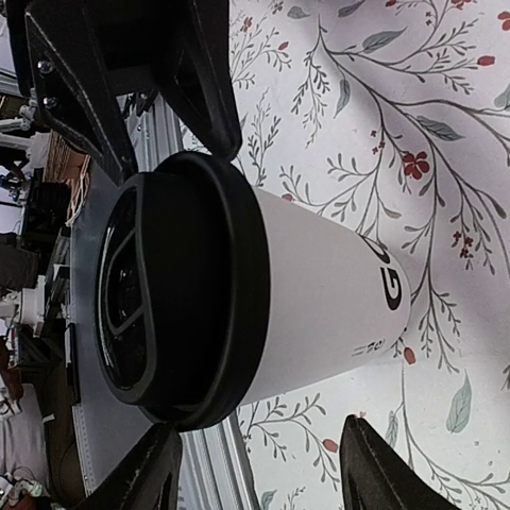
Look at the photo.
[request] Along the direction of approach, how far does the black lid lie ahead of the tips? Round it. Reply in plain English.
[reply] Approximately 1 cm.
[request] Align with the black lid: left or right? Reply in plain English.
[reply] Left, judging by the image.
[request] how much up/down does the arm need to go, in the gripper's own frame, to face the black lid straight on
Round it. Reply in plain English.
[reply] Moving 5 cm up aligns it.
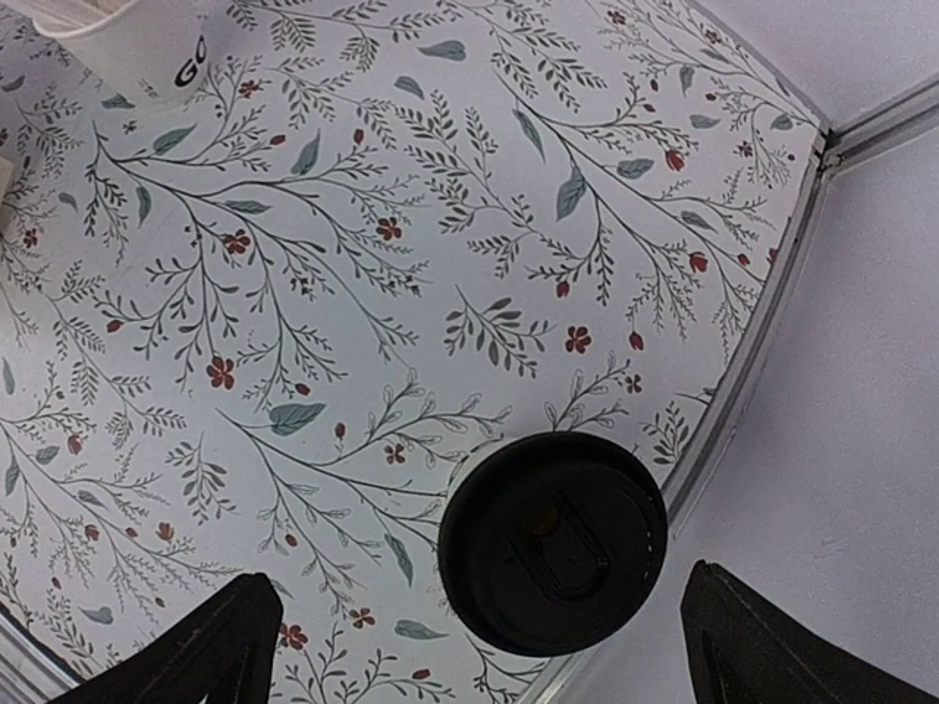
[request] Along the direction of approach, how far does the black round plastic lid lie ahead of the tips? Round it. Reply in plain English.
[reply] Approximately 6 cm.
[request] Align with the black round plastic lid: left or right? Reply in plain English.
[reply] Right, judging by the image.
